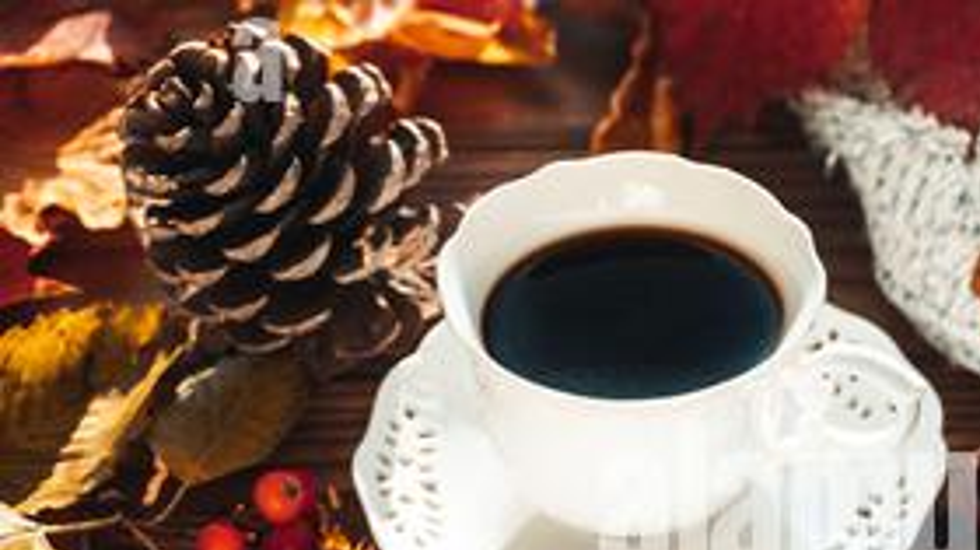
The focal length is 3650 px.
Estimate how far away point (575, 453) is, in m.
0.825
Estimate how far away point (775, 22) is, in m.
0.917
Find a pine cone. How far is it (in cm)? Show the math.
Location: (285, 197)
Opposite edges: (169, 54), (407, 348)
Apparent size = √((407 − 169)² + (348 − 54)²) = 378 px
Physical size ≈ 9.0 cm
Depth = focal length × physical size ÷ apparent size = 3650 × 9.0 ÷ 378 = 86.9 cm
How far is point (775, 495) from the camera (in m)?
0.869
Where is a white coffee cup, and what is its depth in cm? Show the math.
Location: (663, 429)
Opposite edges: (442, 253), (880, 453)
Apparent size = √((880 − 442)² + (453 − 253)²) = 482 px
Physical size ≈ 11.1 cm
Depth = focal length × physical size ÷ apparent size = 3650 × 11.1 ÷ 482 = 84.1 cm
